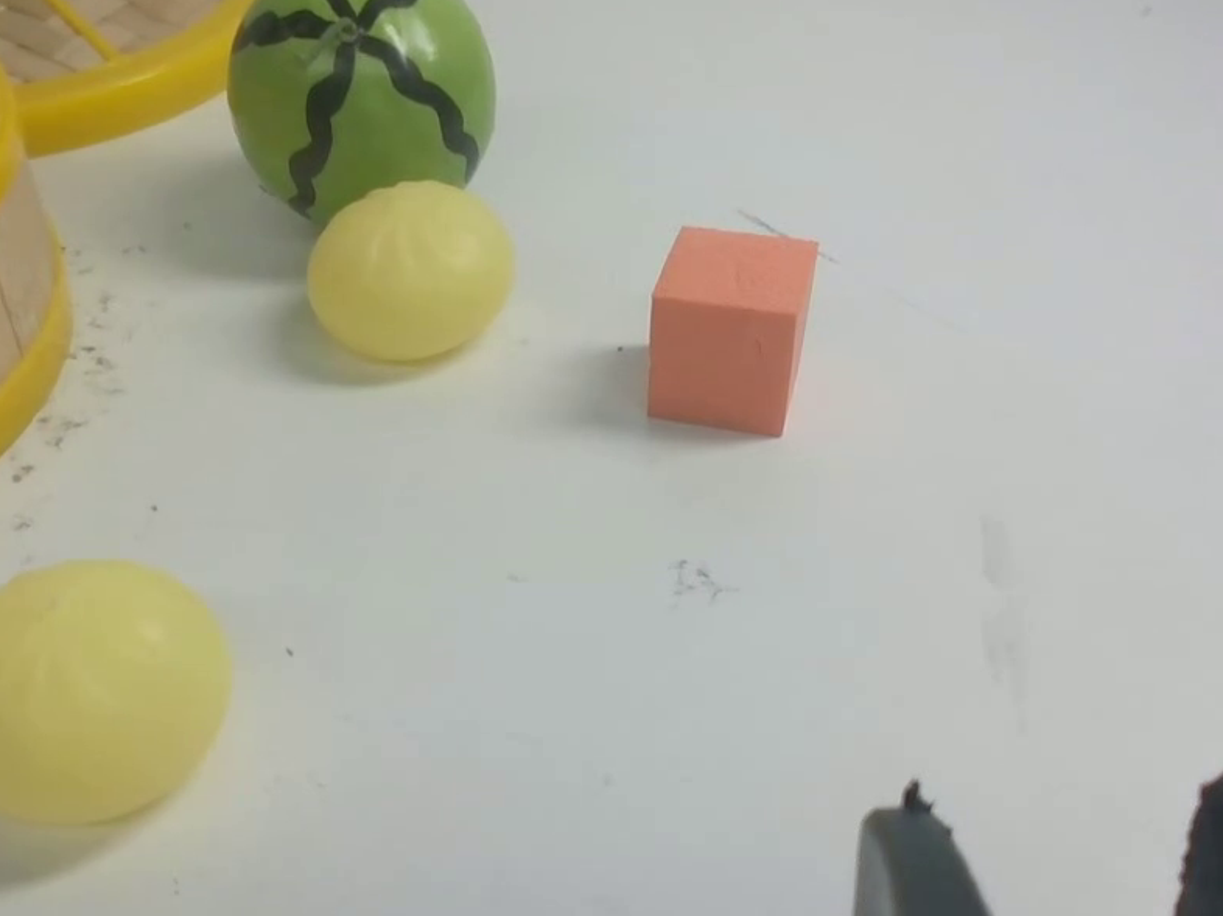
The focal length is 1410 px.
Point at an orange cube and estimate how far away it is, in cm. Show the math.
Position in the image: (733, 294)
Endpoints: (711, 425), (742, 232)
Size in the image = sqrt((742 - 711)**2 + (425 - 232)**2) = 195 px
Real size ~ 4.6 cm
Distance = focal length * real size / size in the image = 1410 * 4.6 / 195 = 33.3 cm
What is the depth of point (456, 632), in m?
0.301
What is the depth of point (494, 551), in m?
0.318
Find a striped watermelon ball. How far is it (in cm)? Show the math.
Position in the image: (360, 84)
Endpoints: (229, 104), (494, 104)
Size in the image = 494 - 229 = 265 px
Real size ~ 7.2 cm
Distance = focal length * real size / size in the image = 1410 * 7.2 / 265 = 38.3 cm
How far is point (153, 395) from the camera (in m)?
0.366
